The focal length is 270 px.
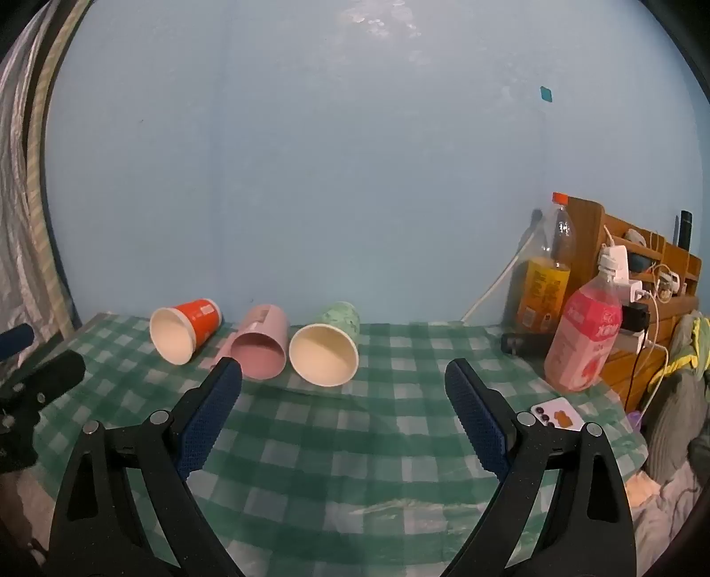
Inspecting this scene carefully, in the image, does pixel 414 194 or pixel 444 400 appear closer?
pixel 444 400

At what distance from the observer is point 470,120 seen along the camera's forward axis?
0.348 metres

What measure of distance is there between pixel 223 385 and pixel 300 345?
0.256 m

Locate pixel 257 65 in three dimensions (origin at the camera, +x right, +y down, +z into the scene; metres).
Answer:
(-0.139, -0.354, 0.309)

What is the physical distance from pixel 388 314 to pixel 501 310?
0.758ft

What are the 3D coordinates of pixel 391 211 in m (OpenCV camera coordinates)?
(0.072, -0.120, 0.408)

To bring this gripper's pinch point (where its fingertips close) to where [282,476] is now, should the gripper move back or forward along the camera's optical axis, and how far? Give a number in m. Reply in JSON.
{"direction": "forward", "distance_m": 0.078}

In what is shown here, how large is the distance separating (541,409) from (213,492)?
383 millimetres

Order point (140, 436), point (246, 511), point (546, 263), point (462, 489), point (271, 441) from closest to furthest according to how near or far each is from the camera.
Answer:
point (140, 436)
point (246, 511)
point (462, 489)
point (271, 441)
point (546, 263)

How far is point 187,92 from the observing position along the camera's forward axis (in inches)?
12.47

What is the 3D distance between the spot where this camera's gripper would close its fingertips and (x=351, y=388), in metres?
0.224

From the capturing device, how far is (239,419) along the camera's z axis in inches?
10.60

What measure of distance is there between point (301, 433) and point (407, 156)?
0.399 m

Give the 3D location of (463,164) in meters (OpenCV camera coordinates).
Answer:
(0.189, -0.199, 0.377)

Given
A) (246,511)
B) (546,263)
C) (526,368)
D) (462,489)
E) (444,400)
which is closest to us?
(246,511)

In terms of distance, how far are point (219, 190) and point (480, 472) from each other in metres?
0.513

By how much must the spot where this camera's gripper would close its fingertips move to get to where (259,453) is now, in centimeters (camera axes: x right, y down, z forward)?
(-8.6, 12.9, 10.0)

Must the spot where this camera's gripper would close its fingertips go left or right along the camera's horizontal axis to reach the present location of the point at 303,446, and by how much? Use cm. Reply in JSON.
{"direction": "left", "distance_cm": 4.3}

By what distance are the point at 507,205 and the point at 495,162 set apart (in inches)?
3.09

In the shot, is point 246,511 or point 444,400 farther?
point 444,400

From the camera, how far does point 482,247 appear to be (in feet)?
1.410

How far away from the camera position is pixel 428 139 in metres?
0.364

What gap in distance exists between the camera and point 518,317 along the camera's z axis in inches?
17.25

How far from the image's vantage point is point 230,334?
0.409 metres

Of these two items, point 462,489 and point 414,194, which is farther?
point 414,194

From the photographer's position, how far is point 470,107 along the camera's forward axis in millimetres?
339

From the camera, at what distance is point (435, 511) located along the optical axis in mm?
169
